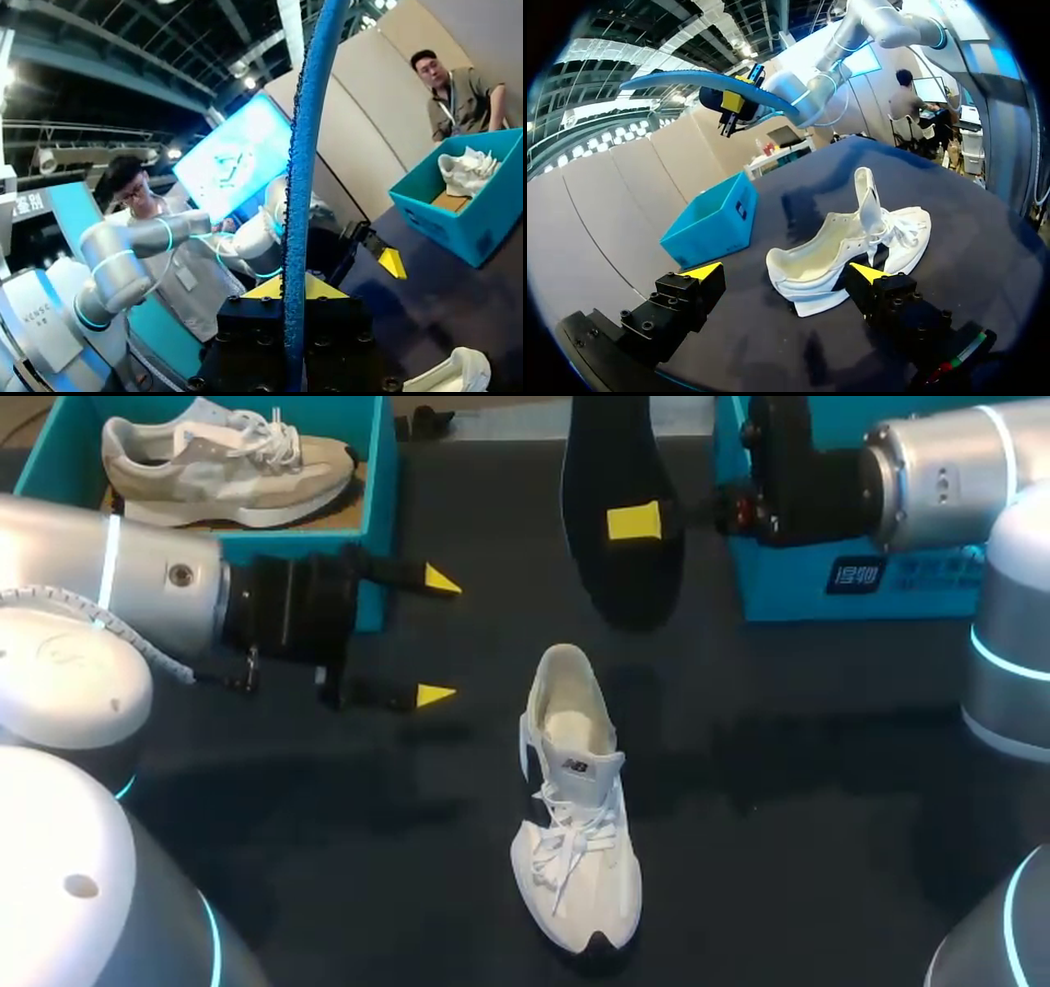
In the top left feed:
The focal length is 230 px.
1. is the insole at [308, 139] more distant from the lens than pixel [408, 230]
No
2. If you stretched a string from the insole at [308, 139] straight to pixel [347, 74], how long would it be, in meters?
Around 2.302 meters, point to point.
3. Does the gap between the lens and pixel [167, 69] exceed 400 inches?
No
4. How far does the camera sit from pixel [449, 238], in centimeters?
I'd say 35.7 centimeters.
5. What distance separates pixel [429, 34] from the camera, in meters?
That's 1.247 meters.
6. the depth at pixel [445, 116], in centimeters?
That's 107.6 centimeters.
